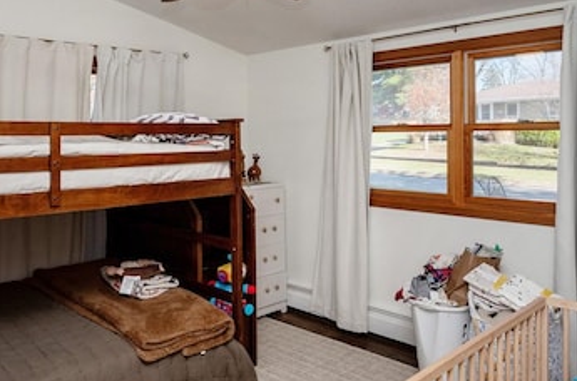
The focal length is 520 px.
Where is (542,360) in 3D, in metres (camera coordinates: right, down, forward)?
(1.01, 0.68, 2.21)

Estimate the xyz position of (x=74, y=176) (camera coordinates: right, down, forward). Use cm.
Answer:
(-94, -6, 218)

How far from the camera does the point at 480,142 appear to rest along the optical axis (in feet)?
11.4

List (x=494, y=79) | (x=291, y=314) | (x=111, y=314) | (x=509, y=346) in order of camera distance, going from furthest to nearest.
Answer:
(x=291, y=314), (x=494, y=79), (x=111, y=314), (x=509, y=346)

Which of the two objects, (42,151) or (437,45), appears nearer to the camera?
(42,151)

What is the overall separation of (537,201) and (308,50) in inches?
79.2

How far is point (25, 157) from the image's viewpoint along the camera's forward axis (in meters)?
2.01

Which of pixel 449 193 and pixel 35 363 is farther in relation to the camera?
pixel 449 193

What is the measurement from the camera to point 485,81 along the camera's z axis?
3.45m

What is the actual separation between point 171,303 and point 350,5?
2.14 meters

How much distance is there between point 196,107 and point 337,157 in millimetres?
1267

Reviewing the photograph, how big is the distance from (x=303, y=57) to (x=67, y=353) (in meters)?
2.92

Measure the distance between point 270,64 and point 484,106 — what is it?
185 centimetres

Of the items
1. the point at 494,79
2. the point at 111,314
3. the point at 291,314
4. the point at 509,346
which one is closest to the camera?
the point at 509,346

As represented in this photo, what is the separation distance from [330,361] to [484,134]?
1774 millimetres

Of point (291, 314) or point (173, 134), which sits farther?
point (291, 314)

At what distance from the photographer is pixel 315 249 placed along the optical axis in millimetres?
4282

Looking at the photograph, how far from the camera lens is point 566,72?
2.95m

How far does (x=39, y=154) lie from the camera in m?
2.07

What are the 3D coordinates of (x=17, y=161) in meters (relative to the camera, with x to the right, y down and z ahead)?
(-1.09, -0.12, 1.98)

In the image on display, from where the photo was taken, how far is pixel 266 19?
12.2ft

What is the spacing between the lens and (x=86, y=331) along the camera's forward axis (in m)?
2.44

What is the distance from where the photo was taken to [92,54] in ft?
11.6
